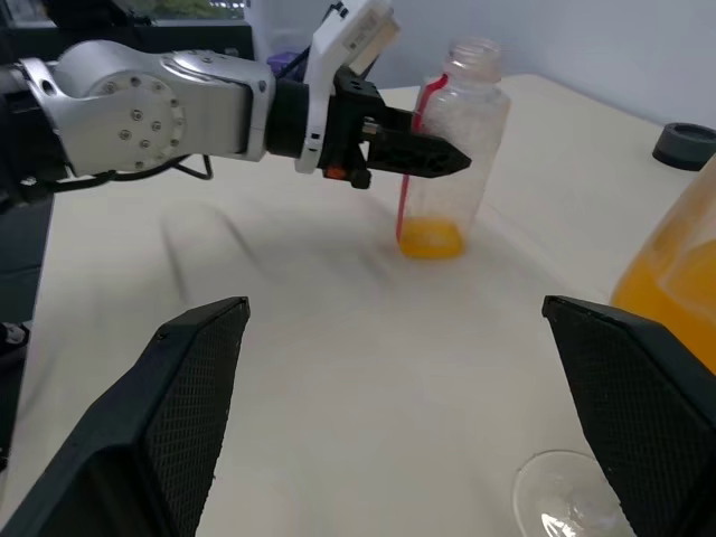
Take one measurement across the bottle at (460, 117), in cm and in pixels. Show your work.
Real size ≈ 15.8 cm
Edges: (425, 258), (480, 39)
Size in the image = sqrt((480 - 425)^2 + (258 - 39)^2) = 226 px
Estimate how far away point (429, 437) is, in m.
0.227
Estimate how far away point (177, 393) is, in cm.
6.5
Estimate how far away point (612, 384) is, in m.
0.077
